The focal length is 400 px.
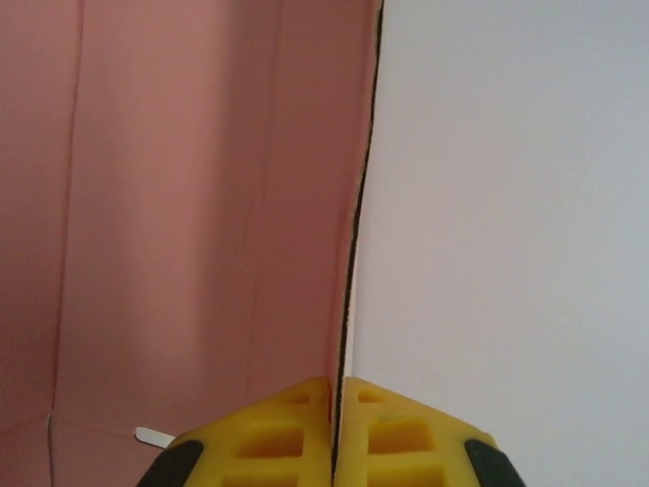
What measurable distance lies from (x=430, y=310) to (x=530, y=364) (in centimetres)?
14.2

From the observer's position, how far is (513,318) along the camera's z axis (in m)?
0.51

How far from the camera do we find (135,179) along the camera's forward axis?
0.13 meters

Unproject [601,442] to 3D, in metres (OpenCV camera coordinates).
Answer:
(0.343, 0.248, 0.488)

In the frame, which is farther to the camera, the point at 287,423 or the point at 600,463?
the point at 600,463

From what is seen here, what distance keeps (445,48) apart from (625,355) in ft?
1.42

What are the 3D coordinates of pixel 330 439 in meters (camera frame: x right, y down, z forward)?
(0.001, 0.033, 0.065)

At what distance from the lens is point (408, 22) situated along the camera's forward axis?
0.50 m

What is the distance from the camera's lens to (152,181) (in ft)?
0.43

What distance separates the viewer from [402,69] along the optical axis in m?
0.51

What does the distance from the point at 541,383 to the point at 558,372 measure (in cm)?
2.5

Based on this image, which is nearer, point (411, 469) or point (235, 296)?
point (411, 469)

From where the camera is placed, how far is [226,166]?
0.441 feet

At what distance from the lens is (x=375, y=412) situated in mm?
73

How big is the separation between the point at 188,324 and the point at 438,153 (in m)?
0.45

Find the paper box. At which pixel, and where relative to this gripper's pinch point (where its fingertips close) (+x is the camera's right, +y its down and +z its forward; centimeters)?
[203, 203], offset (-4.3, -4.9, 4.1)

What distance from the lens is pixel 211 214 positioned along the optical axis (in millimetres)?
135

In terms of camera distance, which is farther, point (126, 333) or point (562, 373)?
point (562, 373)
